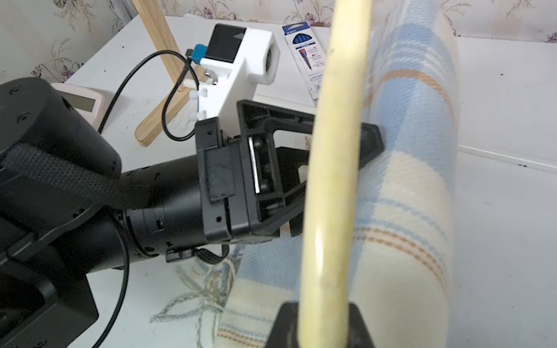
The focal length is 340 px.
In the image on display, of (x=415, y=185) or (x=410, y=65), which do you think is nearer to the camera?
(x=415, y=185)

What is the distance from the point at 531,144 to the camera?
385 mm

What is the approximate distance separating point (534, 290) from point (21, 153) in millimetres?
385

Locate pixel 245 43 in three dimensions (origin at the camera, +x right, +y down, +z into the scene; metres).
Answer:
(-0.022, -0.087, 0.240)

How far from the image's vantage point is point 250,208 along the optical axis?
182 mm

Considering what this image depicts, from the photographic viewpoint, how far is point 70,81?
25.98 inches

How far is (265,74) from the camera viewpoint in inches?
9.85

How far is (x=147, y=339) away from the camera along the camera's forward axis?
1.145 feet

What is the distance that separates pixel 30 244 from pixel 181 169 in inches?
3.17

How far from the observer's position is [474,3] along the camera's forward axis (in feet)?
1.650

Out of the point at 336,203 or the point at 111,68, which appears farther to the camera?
the point at 111,68

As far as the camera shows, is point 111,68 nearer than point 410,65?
No

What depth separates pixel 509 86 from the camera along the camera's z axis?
0.439 meters

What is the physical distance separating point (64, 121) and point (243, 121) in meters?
0.087

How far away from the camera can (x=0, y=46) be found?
0.609 meters

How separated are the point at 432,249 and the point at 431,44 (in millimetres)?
140

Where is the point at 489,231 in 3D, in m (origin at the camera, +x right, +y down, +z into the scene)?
(0.216, 0.053, 0.341)
